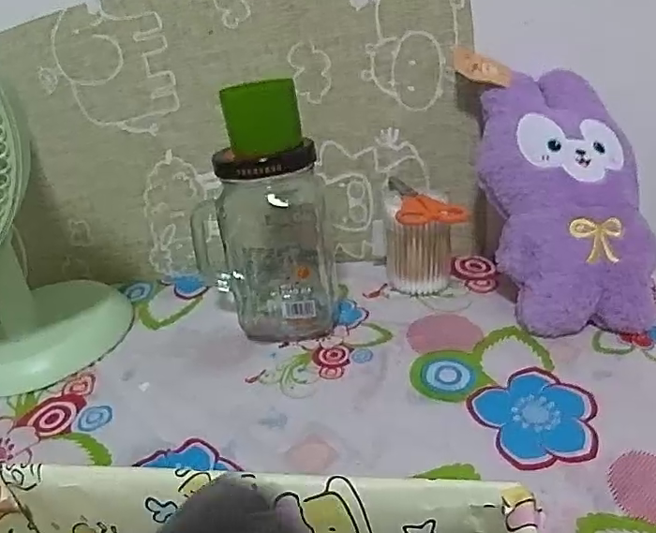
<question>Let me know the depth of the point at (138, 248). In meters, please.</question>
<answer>0.555 meters</answer>
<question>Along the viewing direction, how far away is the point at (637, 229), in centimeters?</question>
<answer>39.9 centimeters</answer>
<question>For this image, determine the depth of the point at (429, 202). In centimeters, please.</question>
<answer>44.2 centimeters</answer>
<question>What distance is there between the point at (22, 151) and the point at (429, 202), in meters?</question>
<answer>0.291 meters</answer>
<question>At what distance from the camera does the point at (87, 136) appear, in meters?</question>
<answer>0.507 meters</answer>
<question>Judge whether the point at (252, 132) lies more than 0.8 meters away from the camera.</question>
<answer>No</answer>
